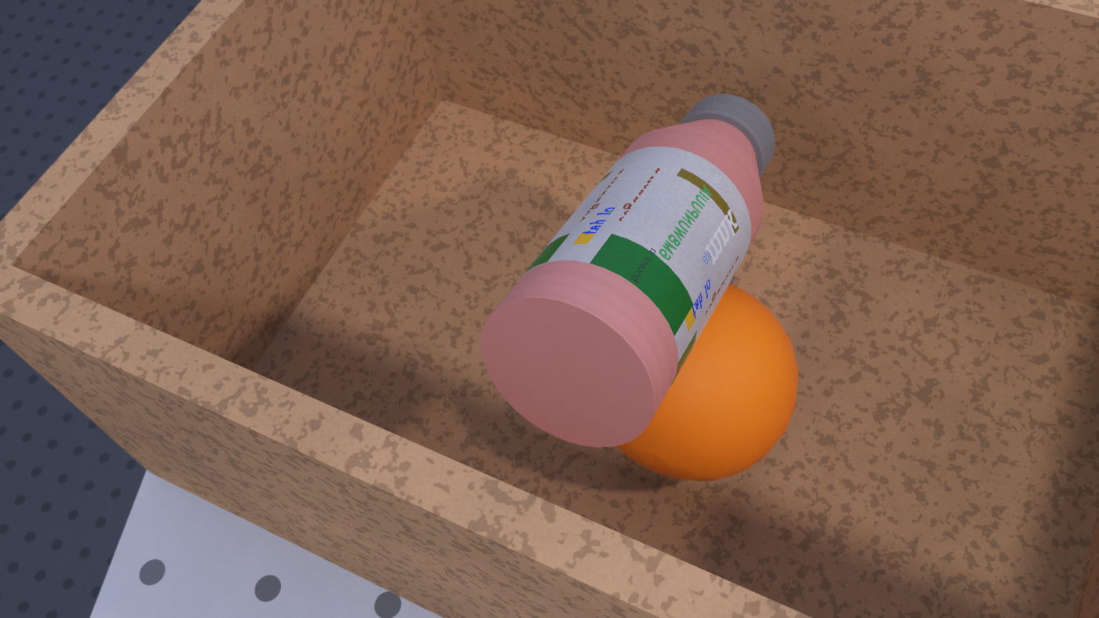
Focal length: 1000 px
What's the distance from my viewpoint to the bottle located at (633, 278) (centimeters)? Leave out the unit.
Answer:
22.9
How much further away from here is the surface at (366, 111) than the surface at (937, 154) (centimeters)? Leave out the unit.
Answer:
5.0
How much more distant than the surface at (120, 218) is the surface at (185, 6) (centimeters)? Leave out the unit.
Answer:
156.8
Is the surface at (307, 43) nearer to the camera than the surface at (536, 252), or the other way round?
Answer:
surface at (307, 43)
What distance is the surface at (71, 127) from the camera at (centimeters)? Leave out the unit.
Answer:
170.6
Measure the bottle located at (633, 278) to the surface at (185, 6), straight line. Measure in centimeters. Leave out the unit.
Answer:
184.0
